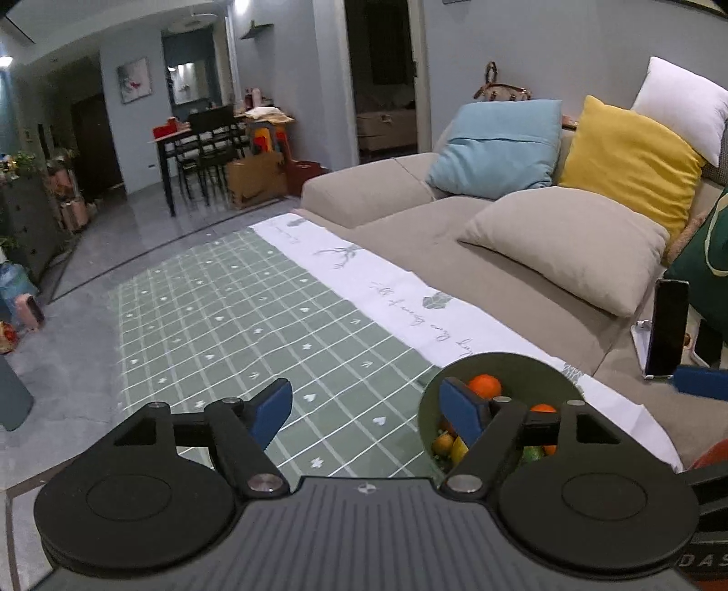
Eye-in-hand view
estimated 3D distance, the point at [199, 373] to the point at [434, 416] (m):
0.382
estimated 3D distance, the point at [292, 439] to the point at [211, 58] (m):
5.330
estimated 3D distance, the point at [451, 444] to the point at [251, 23] (m):
3.572
depth at the point at [434, 416] (m):
0.371
measured depth of the point at [451, 444] (m):
0.347
